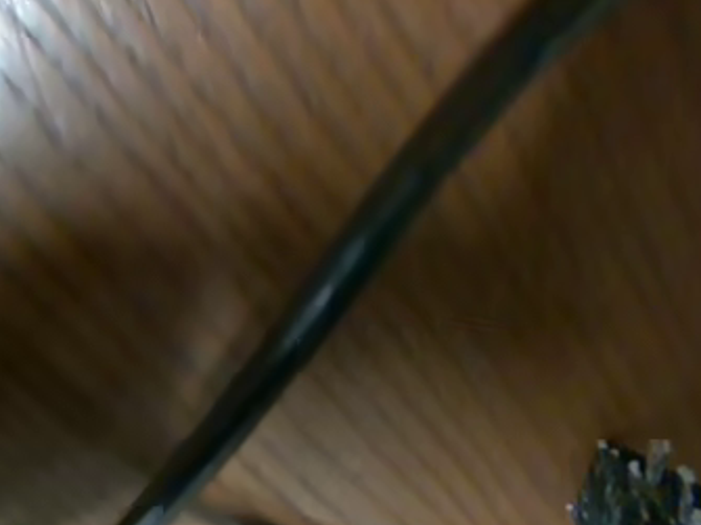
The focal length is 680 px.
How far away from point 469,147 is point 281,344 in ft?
0.104

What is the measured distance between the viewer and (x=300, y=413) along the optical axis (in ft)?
0.295

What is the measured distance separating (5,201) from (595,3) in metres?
0.063

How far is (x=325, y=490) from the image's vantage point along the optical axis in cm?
9.7

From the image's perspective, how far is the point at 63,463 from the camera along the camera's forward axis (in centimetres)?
8.8

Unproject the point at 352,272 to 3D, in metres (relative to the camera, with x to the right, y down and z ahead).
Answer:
(0.000, 0.001, 0.081)

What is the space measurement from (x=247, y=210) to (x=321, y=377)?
0.083ft

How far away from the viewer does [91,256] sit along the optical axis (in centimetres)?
7.4

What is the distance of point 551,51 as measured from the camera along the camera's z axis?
0.073 meters

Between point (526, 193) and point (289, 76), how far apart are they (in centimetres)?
3.0

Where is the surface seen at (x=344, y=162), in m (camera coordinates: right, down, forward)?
(-0.001, -0.011, 0.075)

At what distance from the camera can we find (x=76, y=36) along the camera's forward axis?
0.063 metres

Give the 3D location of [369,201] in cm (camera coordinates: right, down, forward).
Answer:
(0.2, -0.7, 7.7)

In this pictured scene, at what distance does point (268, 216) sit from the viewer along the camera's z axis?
0.076 metres

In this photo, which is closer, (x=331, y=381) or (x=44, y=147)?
(x=44, y=147)

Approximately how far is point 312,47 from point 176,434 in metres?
0.053

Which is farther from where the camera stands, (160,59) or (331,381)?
(331,381)

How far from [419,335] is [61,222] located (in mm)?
45

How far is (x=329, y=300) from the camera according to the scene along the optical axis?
82 millimetres

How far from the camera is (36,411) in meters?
0.083
